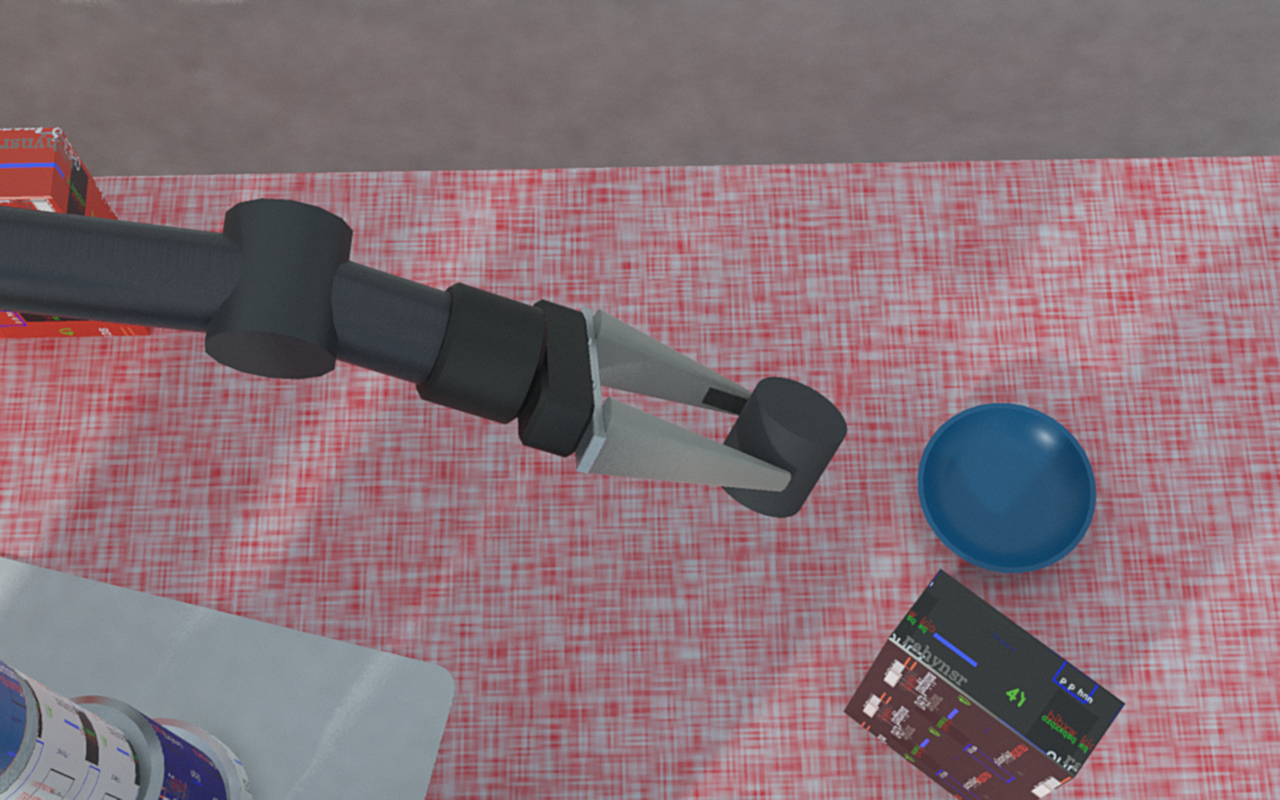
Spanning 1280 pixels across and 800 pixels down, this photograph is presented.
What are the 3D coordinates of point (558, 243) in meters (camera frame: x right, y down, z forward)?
(-0.045, -0.087, 0.960)

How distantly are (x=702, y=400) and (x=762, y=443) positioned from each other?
0.158ft

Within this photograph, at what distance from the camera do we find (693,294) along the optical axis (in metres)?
0.948

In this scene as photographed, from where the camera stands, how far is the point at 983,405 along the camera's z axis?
0.906m

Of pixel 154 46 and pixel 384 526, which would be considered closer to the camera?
pixel 384 526

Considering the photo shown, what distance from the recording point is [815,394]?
817 millimetres

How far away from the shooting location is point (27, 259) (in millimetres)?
691

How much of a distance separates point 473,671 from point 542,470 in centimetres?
11.3

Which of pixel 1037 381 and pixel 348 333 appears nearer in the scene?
pixel 348 333

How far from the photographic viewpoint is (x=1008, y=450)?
912 mm

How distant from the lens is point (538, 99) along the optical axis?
4.086 feet

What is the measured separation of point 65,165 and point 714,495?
1.190 ft

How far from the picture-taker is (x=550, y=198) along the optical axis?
3.180 feet

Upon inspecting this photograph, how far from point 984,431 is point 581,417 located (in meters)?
0.269

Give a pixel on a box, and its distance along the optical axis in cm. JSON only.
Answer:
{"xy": [980, 700], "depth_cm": 69.6}

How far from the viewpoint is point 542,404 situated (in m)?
0.737

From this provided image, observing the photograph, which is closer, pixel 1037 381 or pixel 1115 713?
pixel 1115 713

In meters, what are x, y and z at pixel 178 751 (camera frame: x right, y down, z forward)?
(-0.199, 0.152, 0.741)
